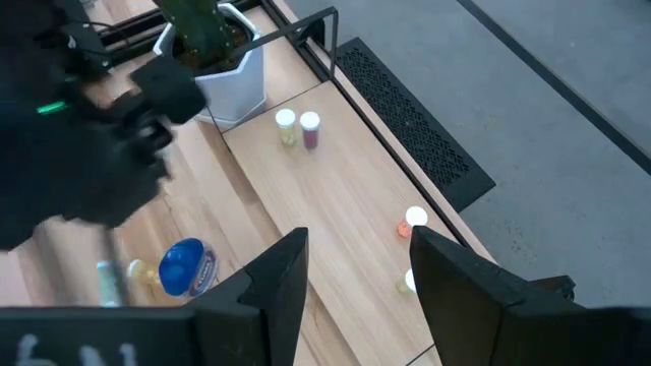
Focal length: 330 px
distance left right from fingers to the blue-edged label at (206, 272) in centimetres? left: 16.9
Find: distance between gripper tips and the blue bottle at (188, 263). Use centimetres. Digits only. 33.6
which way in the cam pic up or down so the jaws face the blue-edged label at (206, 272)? down
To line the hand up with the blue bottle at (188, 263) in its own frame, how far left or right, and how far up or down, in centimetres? left: 17.5, down: 16.7
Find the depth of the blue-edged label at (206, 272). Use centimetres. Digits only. 43.0
